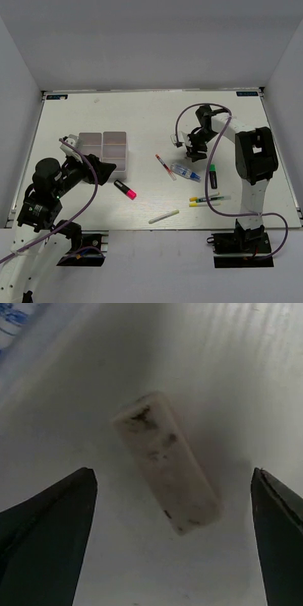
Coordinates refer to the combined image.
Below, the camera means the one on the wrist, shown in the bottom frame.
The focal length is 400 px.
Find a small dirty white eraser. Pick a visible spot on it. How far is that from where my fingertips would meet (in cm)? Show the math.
Where the fingertips would meet: pixel (172, 478), depth ≈ 14.9 cm
Small dirty white eraser: pixel (167, 477), depth ≈ 14.6 cm
Forward = object depth - fingertip depth = 14.6 - 14.9 = -0.3 cm
Right of the fingertips ≈ -0.2 cm
Down from the fingertips ≈ -0.1 cm
Total distance = √(forward² + right² + down²) = √((-0.3)² + (-0.2)² + (-0.1)²) = 0.4 cm
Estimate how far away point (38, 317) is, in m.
0.135
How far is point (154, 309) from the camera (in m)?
0.136
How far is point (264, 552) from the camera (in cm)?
12.4
